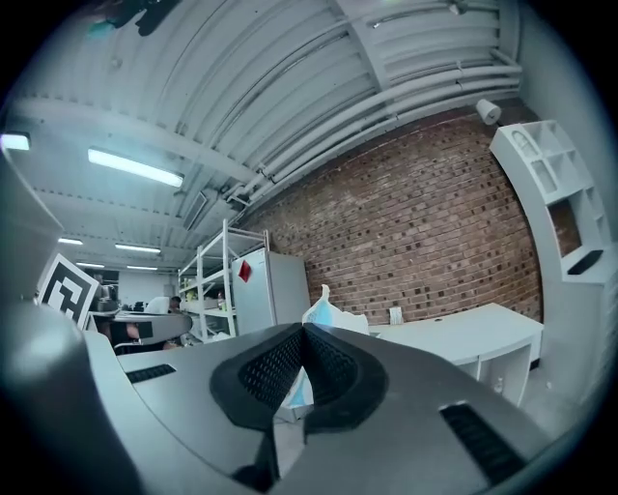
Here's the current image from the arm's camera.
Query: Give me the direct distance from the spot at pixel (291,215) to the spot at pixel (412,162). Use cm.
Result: 140.7 cm.
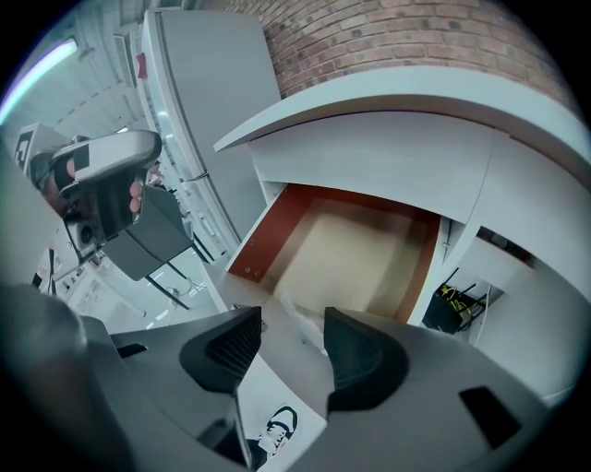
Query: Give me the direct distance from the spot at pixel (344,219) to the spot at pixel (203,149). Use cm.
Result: 54.6 cm.
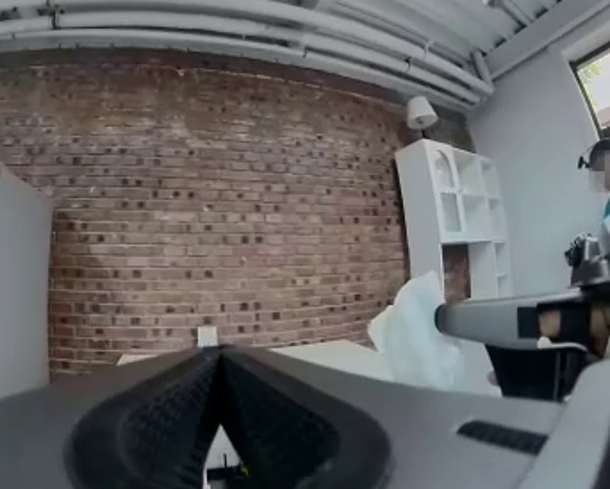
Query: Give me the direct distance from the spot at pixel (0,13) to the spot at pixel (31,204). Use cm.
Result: 122.2 cm.
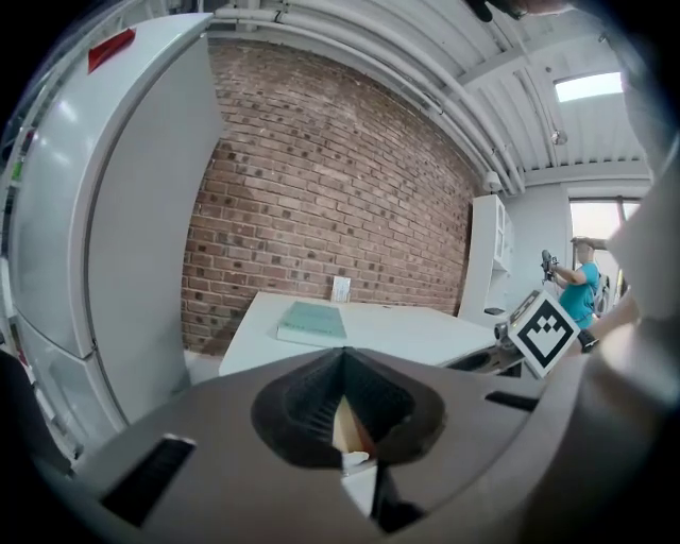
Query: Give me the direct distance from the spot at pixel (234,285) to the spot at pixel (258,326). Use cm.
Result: 41.6 cm.
